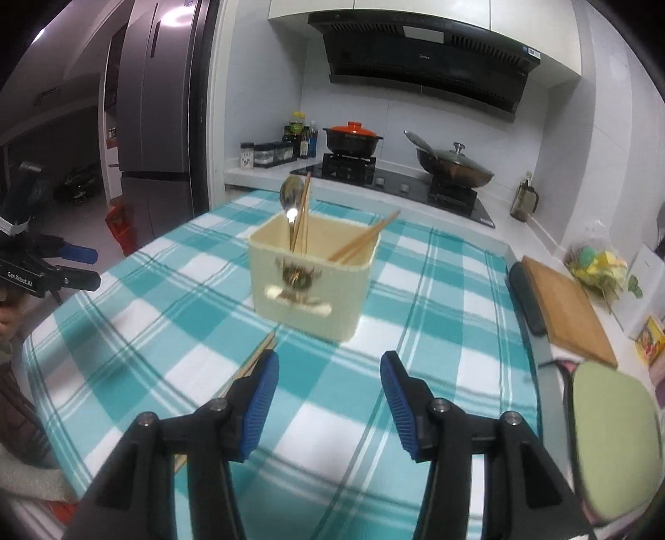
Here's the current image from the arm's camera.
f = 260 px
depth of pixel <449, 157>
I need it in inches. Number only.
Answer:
29
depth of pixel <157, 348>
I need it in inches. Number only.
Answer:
12
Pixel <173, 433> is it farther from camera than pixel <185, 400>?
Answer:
no
